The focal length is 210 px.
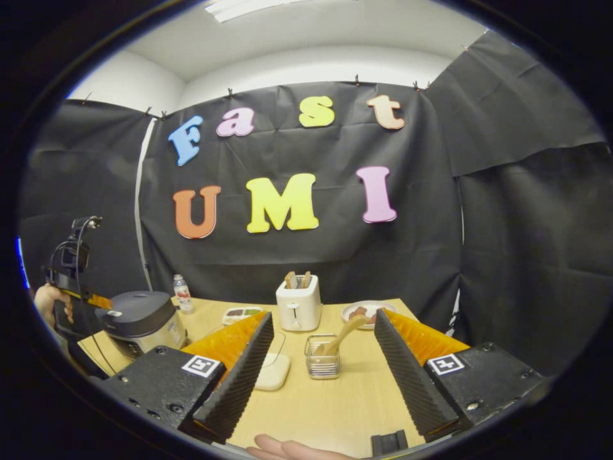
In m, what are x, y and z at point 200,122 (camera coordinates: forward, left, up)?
(1.031, 0.709, 0.798)

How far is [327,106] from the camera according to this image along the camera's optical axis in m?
1.012

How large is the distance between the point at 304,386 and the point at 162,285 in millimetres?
1137

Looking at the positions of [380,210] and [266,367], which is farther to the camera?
[380,210]

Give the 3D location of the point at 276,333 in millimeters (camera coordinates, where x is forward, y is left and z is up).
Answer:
(611, 108, -395)

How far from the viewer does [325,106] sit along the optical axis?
101.3 centimetres

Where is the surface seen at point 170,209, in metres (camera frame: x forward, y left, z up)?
(1.020, 0.810, 0.144)

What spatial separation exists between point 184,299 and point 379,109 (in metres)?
1.512

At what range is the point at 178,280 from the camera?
28.45 inches

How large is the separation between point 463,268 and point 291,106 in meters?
1.440

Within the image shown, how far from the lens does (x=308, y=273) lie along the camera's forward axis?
75.1cm

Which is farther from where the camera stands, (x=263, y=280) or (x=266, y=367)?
(x=263, y=280)

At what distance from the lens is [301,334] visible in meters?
0.598

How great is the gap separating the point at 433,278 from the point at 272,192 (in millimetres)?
980

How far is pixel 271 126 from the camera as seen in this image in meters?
1.034

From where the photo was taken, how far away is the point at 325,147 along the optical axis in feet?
3.325

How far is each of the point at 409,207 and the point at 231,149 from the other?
3.344ft

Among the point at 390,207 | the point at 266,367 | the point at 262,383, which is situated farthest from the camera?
the point at 390,207

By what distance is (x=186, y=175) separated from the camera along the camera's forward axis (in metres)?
1.030

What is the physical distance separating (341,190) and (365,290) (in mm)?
574

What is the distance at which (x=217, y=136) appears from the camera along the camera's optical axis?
1.030m

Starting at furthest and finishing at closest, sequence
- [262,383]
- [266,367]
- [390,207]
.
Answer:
1. [390,207]
2. [266,367]
3. [262,383]
